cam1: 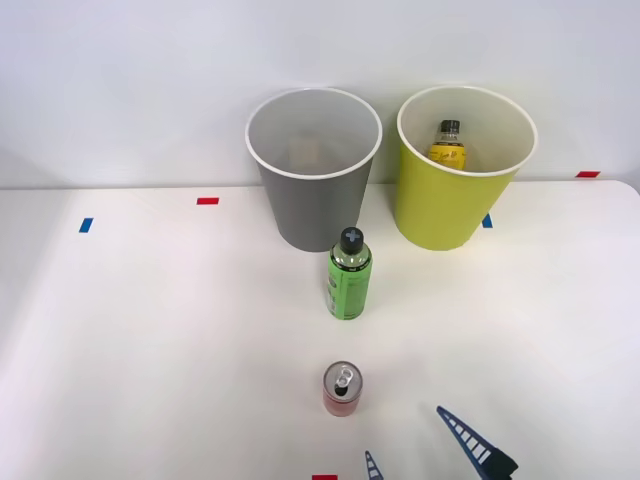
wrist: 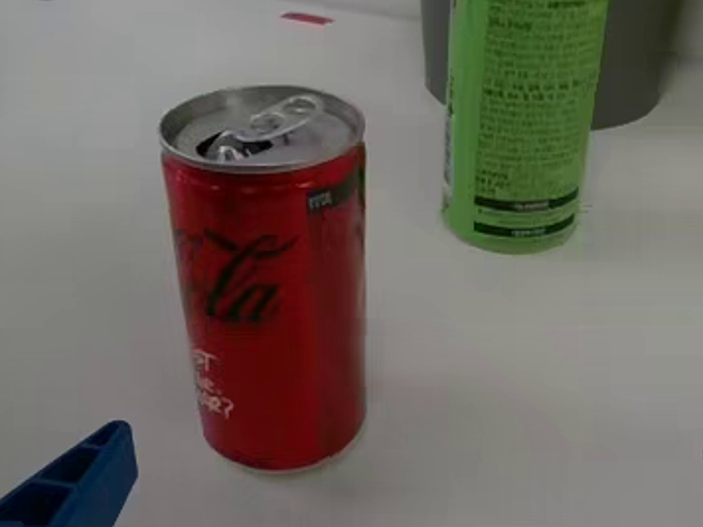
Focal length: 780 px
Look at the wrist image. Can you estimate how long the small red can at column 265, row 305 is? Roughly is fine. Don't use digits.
eleven centimetres
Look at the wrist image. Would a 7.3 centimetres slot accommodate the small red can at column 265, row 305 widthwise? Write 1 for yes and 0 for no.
1
